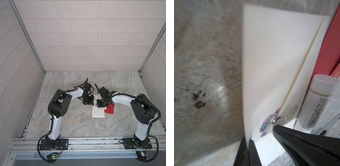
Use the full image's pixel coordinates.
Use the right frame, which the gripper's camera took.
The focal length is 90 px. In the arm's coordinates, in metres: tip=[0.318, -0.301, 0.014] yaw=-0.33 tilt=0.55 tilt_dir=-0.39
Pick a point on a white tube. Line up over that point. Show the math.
White tube: at (317, 103)
Where the gripper would land: (242, 139)
Gap right in the image: about 0.100 m
Gap up in the image: about 0.017 m
Image right, in the arm's axes = (cos(yaw), sin(yaw)) = (cos(-0.33), sin(-0.33)) = (0.946, -0.324)
Image up, in the arm's axes = (-sin(yaw), cos(yaw)) = (0.324, 0.946)
Move = gap right * image right + gap up * image up = 0.100 * (0.946, -0.324) + 0.017 * (0.324, 0.946) = (0.100, -0.016) m
Target = tip + move = (0.318, -0.301) + (0.100, -0.016) = (0.418, -0.317) m
Length of the move = sqrt(0.100^2 + (-0.016)^2) = 0.101 m
Lined up before the move (within 0.02 m)? 0.101 >= 0.02, so no
